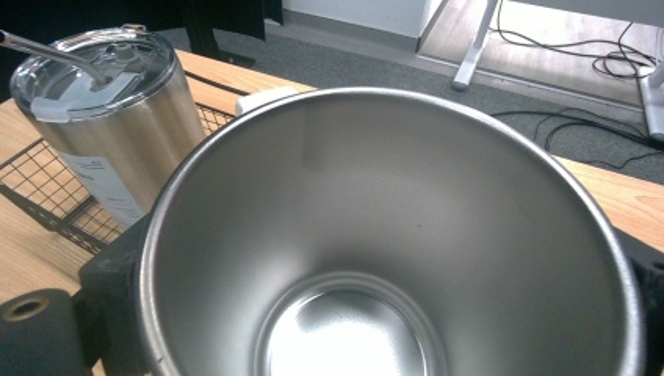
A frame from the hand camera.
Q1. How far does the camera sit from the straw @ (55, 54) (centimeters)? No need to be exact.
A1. About 16 centimeters

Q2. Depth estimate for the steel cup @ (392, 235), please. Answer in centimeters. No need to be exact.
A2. About 11 centimeters

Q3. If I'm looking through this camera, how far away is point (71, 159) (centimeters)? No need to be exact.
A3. About 19 centimeters

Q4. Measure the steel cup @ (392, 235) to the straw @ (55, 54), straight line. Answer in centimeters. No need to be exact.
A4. About 17 centimeters

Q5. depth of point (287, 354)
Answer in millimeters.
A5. About 106 millimeters

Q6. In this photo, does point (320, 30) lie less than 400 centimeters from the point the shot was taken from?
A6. Yes

